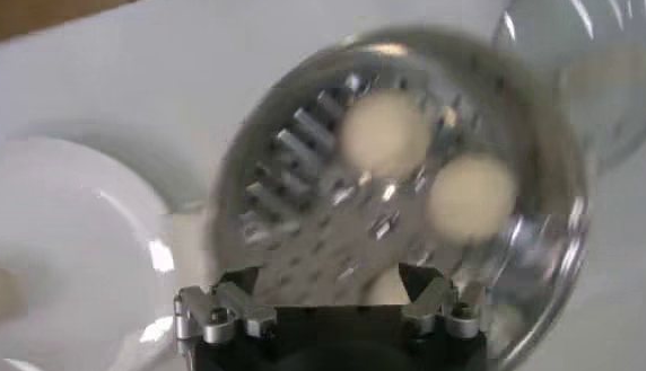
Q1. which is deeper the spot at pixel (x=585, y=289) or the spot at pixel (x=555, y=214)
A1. The spot at pixel (x=585, y=289).

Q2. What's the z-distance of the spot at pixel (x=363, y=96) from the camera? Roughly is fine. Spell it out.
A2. Three hundred sixteen millimetres.

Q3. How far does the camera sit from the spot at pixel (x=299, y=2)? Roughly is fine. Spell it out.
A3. Four hundred forty-six millimetres.

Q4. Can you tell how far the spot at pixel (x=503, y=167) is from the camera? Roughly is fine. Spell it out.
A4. Three hundred thirty-one millimetres.

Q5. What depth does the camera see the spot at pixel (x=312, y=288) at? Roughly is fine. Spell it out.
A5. Three hundred forty-five millimetres.

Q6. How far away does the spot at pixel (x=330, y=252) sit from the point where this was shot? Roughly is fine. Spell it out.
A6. Three hundred forty-two millimetres.

